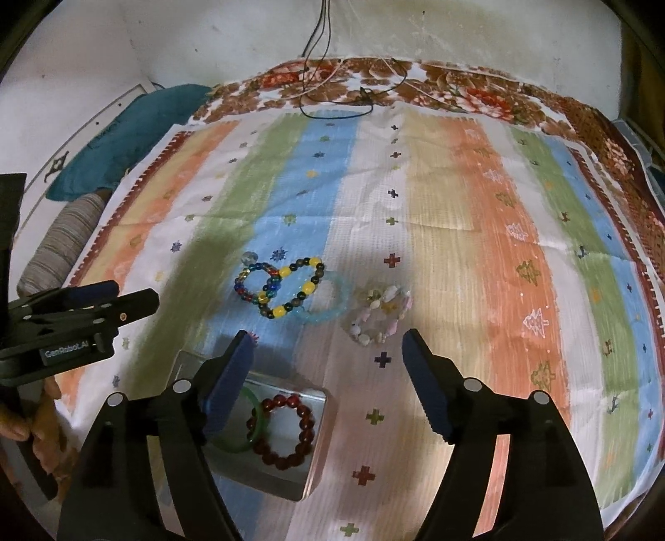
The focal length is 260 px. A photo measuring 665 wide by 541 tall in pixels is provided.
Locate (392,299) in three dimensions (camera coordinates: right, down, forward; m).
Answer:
(0.064, 0.029, 0.265)

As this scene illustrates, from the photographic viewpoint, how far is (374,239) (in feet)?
1.023

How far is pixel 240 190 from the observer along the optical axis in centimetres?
41.2

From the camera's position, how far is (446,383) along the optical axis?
0.077 meters

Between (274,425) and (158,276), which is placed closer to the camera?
(274,425)

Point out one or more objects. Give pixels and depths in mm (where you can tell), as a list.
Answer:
- dark red bead bracelet [282, 428]
- green bangle [233, 445]
- metal tin [309, 470]: 172 mm

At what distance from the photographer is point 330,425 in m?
0.204

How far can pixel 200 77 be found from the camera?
0.744m

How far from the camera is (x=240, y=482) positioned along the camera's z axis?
17.2 centimetres

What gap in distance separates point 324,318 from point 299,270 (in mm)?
70

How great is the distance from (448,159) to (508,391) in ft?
1.265

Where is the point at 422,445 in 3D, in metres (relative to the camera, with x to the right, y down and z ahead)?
(0.080, 0.154, 0.179)

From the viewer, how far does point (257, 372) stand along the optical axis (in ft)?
0.788

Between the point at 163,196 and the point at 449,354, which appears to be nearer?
the point at 449,354

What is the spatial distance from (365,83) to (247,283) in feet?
2.252

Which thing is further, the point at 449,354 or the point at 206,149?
the point at 206,149

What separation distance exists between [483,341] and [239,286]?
288 millimetres

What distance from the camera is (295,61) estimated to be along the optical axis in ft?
2.239
